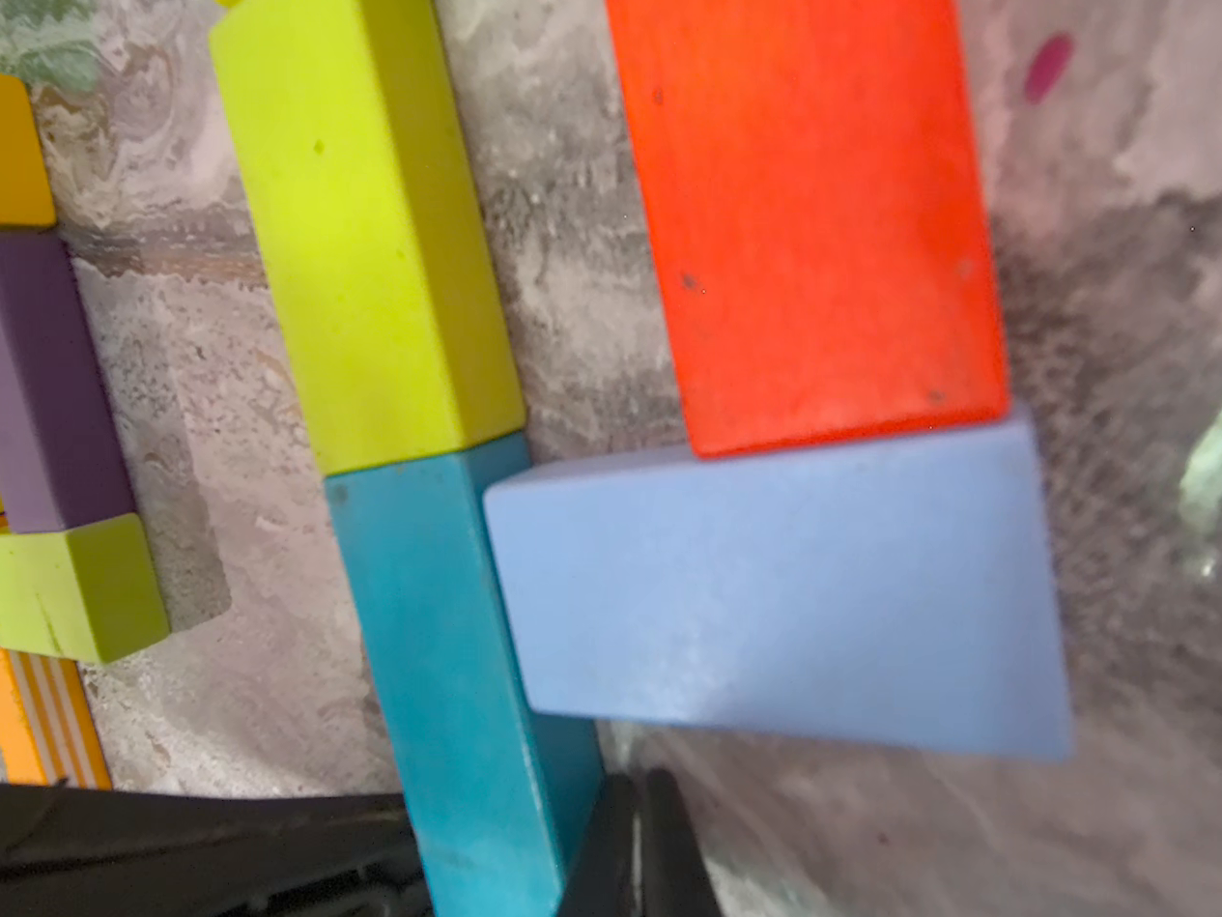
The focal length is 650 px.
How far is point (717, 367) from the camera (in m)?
0.06
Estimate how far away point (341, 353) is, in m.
0.09
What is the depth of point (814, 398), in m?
0.06
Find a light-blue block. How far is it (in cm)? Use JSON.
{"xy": [807, 590], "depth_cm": 6.4}
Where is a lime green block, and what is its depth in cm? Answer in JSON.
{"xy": [330, 63], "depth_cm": 8.1}
